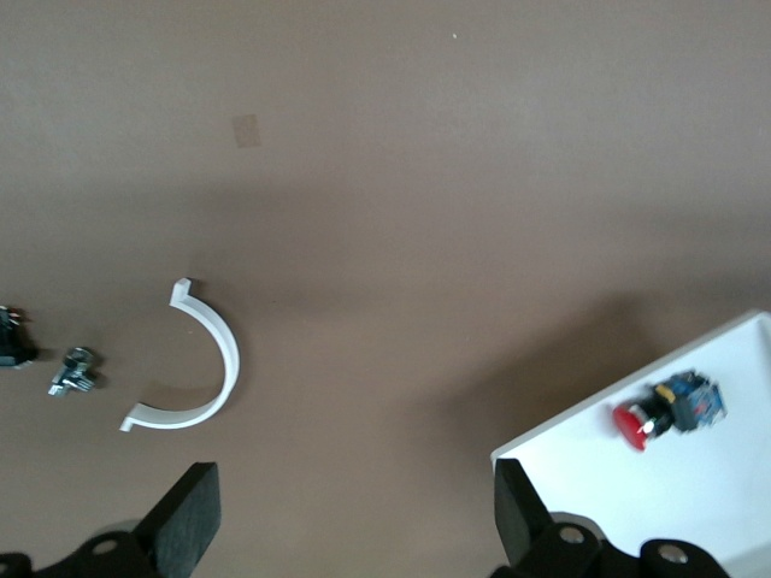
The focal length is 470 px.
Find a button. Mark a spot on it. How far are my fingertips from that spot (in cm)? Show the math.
Where the fingertips would meet: at (359, 470), depth ≈ 16.4 cm
Button: at (665, 413), depth ≈ 39.4 cm
Forward = object depth - fingertip depth = 39.4 - 16.4 = 23.0 cm
Right of the fingertips ≈ 24.6 cm
Down from the fingertips ≈ 3.9 cm
Distance = √(forward² + right² + down²) = √(23.0² + 24.6² + 3.9²) = 33.9 cm
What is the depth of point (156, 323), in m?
0.509
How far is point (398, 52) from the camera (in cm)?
43.3
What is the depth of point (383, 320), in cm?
51.6
